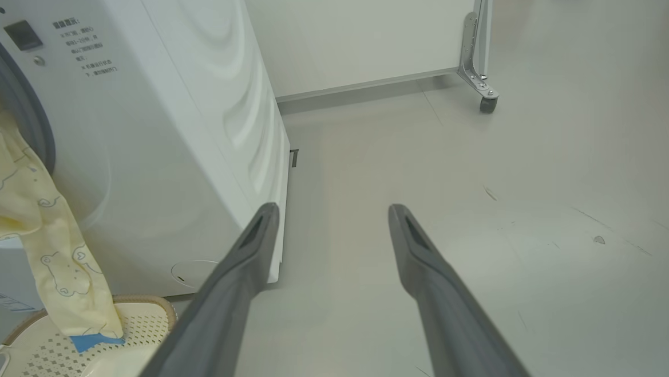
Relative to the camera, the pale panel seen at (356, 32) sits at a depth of 83.5cm.
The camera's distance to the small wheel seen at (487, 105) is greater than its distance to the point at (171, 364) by 78.5cm.
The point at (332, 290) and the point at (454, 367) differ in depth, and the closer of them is the point at (454, 367).
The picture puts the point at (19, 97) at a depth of 25.8cm.
